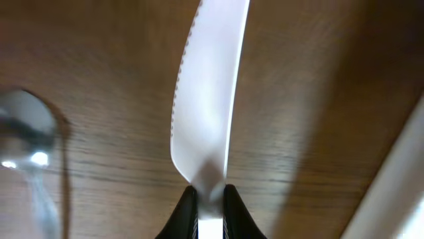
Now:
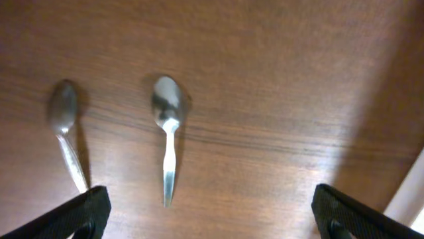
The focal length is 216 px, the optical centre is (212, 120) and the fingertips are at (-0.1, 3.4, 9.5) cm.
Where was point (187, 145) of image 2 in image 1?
[75, 185]
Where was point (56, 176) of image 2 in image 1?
out of view
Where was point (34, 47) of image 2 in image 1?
out of view
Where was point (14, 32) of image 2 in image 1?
out of view
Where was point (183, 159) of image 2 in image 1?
[74, 202]
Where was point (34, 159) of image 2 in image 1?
out of view
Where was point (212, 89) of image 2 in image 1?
[96, 110]
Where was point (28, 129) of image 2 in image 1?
out of view
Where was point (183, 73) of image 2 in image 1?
[50, 86]
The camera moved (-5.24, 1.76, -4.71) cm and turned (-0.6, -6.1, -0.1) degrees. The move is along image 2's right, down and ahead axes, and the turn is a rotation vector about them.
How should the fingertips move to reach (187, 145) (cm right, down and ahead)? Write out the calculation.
In image 1: (75, 185)
Lens distortion: small
Corrected for the turn = (75, 185) rotated by (0.6, 6.1, 0.1) degrees = (106, 179)
Parallax in x = 106 - 187 = -81 px
Pixels from centre = 106 - 212 = -106 px
Depth = (focal length * move right - pixels from centre * move ahead) / parallax = (216 * (-5.24) - (-106) * (-4.71)) / (-81) = (-1131.84 - 499.26) / (-81) = -1631.1 / (-81) = 20.1 cm
Right of the camera = (x - centre x) * depth / focal length = (187 - 212) * 20.1 / 216 = -2.3 cm
Down from the camera = (y - centre y) * depth / focal length = (145 - 120) * 20.1 / 216 = 2.3 cm
From the fingertips = (right, down, depth) - fingertips = (-2.3, 2.3, 20.1) - (-0.1, 3.4, 9.5) = (-2.2, -1.1, 10.6) cm
Would closing now pinch that exact spot? no
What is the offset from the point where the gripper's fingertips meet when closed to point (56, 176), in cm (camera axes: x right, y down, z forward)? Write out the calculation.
In image 1: out of view, so can't triangulate
Estimated depth: about 21.8 cm
Right of the camera: about -16.0 cm
Down from the camera: about 5.8 cm
From the fingertips = (right, down, depth) - fingertips = (-16.0, 5.8, 21.8) - (-0.1, 3.4, 9.5) = (-15.9, 2.4, 12.3) cm
Would closing now pinch that exact spot? no
